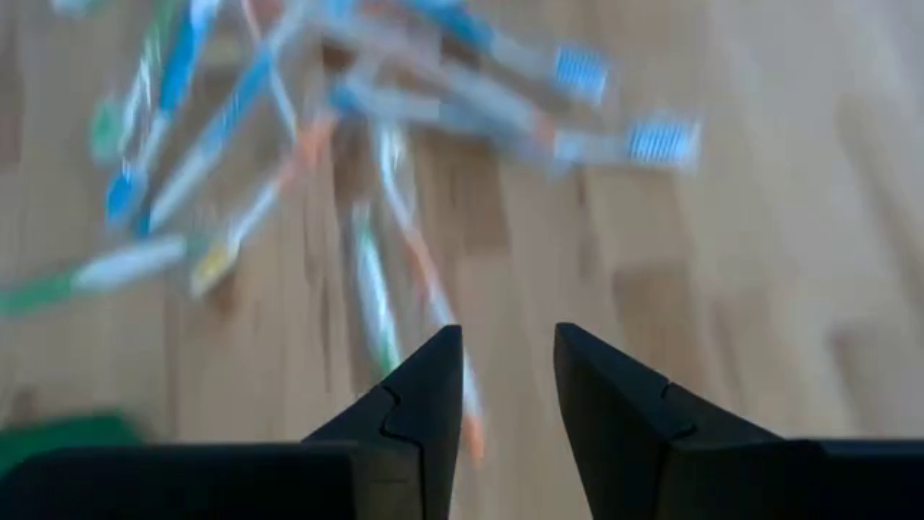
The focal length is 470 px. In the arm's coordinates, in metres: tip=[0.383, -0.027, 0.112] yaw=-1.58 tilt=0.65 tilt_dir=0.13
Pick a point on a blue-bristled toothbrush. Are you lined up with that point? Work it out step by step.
Blue-bristled toothbrush: at (126, 189)
Where the gripper would land if it went straight down: (520, 366)
Offset right in the image ~ -0.208 m
Offset up in the image ~ 0.092 m
Image right, in the arm's axes = (cos(yaw), sin(yaw)) = (cos(-1.58), sin(-1.58)) = (-0.009, -1.000)
Image up, in the arm's axes = (-sin(yaw), cos(yaw)) = (1.000, -0.009)
Move = offset right * image right + offset up * image up = -0.208 * (-0.009, -1.000) + 0.092 * (1.000, -0.009) = (0.094, 0.207) m
New position = tip + move = (0.383, -0.027) + (0.094, 0.207) = (0.477, 0.180) m
Distance to move = sqrt(0.094**2 + 0.207**2) = 0.227 m
Lined up (within 0.02 m)? 0.227 >= 0.02, so no
